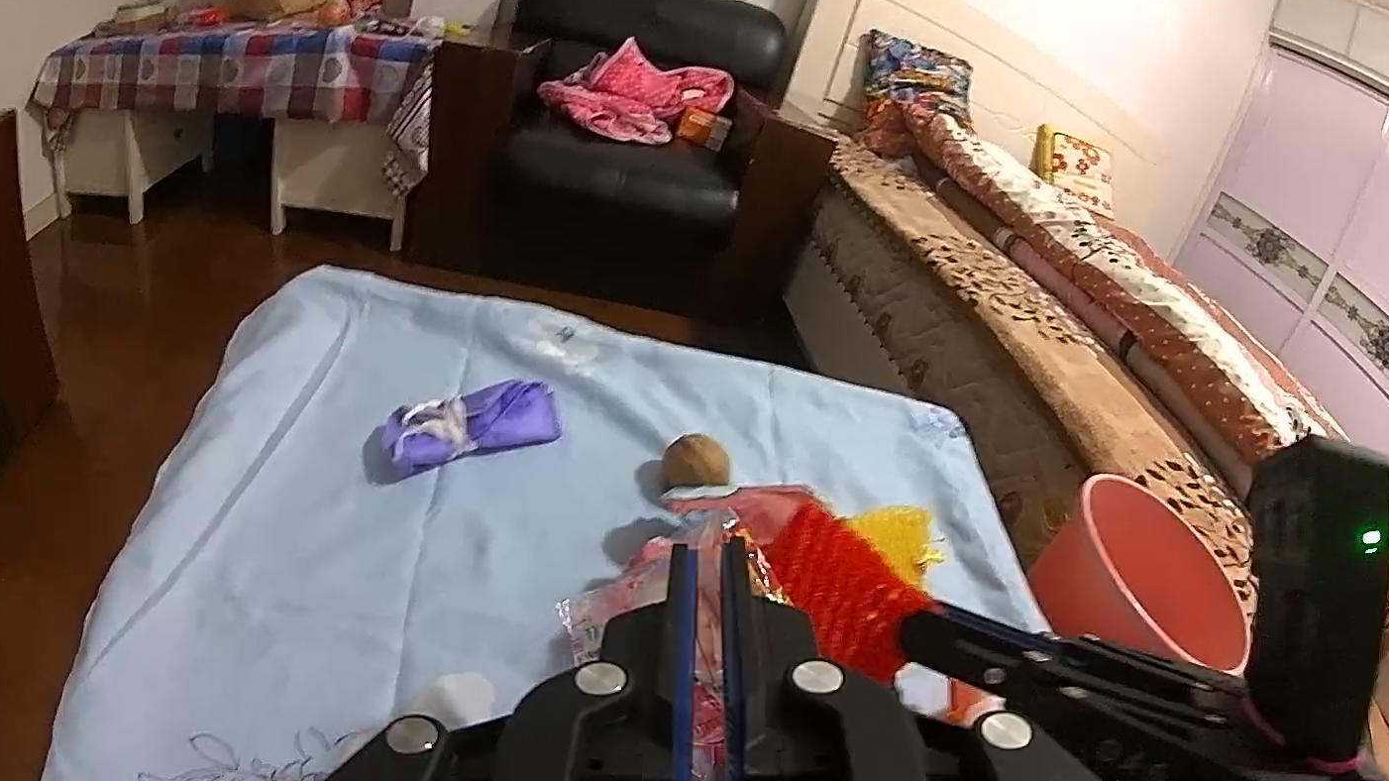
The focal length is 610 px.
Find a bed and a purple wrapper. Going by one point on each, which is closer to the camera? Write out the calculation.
Bed: at (1052, 306), depth ≈ 89.5 cm
Purple wrapper: at (468, 425), depth ≈ 29.7 cm
Depths: 29.7 < 89.5
Closer: purple wrapper
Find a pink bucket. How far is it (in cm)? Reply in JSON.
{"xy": [1141, 574], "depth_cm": 47.1}
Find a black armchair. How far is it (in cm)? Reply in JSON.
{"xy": [636, 148], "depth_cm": 130.0}
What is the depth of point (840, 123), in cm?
175.5
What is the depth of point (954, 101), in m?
1.626
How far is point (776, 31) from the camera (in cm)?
159.5
